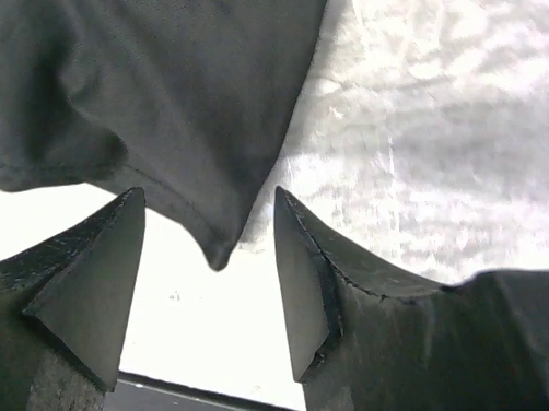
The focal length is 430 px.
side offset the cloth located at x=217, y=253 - Right by 2 mm.
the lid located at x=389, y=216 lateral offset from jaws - Not in view.
